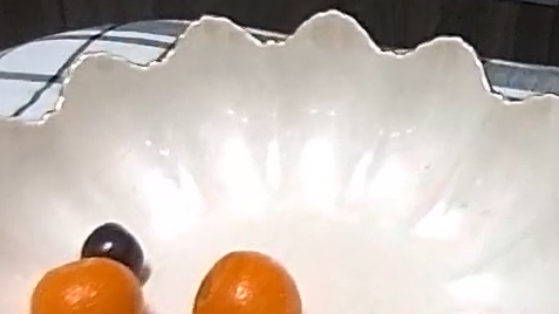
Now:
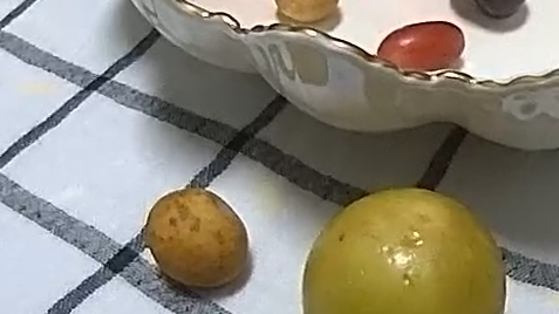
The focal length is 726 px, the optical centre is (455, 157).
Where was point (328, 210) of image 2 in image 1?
out of view
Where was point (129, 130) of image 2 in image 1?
out of view
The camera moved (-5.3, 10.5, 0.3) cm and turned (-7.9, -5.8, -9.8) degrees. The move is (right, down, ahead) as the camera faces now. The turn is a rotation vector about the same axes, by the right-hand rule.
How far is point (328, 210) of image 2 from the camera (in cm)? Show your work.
Match in image 1: out of view, so can't triangulate
Estimated depth ~ 20.7 cm
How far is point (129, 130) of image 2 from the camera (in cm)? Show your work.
Match in image 1: out of view, so can't triangulate
Estimated depth ~ 21.7 cm
